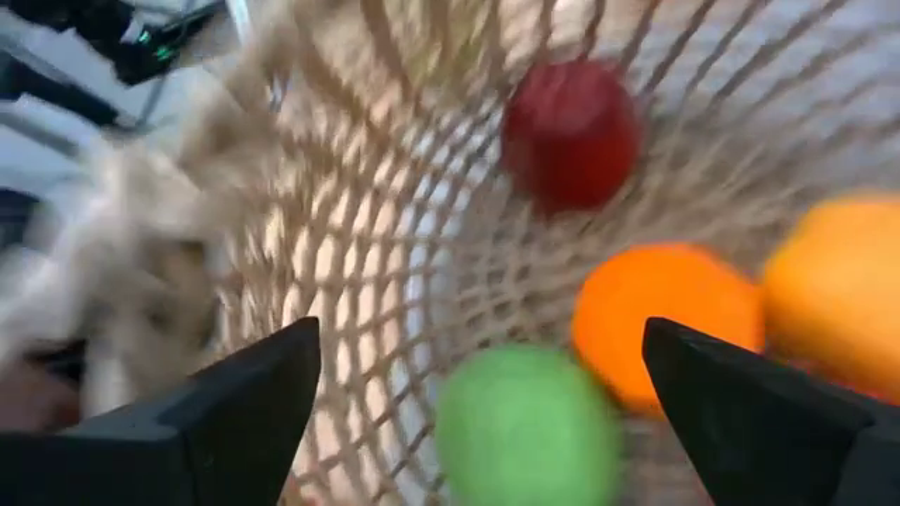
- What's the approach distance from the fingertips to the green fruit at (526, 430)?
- 4.2 centimetres
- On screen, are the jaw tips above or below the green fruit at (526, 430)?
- above
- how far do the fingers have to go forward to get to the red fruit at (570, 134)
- 12.4 centimetres
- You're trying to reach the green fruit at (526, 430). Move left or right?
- right
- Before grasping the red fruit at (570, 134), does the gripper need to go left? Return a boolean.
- false
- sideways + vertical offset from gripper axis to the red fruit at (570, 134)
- 4.7 centimetres to the right, then 3.4 centimetres up
